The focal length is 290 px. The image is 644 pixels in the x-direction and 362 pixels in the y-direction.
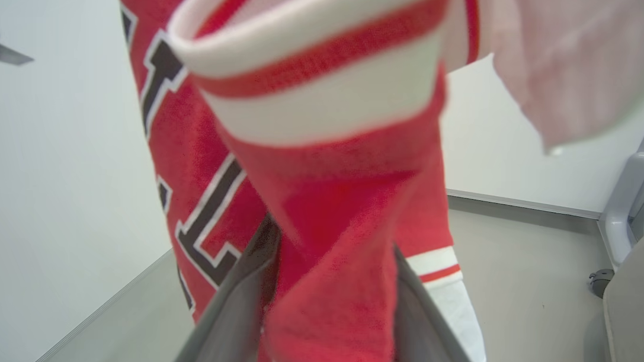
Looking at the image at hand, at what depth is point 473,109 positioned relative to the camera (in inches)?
26.67

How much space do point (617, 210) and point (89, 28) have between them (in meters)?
1.119

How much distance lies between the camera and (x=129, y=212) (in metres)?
0.619

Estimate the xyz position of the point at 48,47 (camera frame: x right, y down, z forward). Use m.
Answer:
(-0.461, -0.227, 0.461)

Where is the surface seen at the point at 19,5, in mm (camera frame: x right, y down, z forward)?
(-475, -278, 418)

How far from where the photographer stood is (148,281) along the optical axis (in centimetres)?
74.0

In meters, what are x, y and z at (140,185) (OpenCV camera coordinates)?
(-0.406, 0.009, 0.631)

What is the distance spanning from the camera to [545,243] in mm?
697

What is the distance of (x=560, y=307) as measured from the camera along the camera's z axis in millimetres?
557

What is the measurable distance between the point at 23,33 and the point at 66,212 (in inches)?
12.25

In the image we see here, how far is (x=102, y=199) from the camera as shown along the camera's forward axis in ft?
1.864

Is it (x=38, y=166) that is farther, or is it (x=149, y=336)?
(x=149, y=336)

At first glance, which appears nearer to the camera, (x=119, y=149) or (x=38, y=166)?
(x=38, y=166)

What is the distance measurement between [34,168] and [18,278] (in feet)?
0.663

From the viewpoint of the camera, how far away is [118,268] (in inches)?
24.30

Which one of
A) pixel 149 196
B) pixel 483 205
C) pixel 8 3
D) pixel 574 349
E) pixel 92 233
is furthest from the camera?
pixel 483 205

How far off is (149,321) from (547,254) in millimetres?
934

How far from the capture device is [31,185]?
1.544 ft

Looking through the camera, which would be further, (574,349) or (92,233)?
(92,233)

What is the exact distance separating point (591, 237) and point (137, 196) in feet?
3.505

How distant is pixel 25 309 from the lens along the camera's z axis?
1.608 feet

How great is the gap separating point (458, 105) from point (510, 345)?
50.1cm

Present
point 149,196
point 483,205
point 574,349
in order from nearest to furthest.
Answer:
point 574,349 < point 149,196 < point 483,205
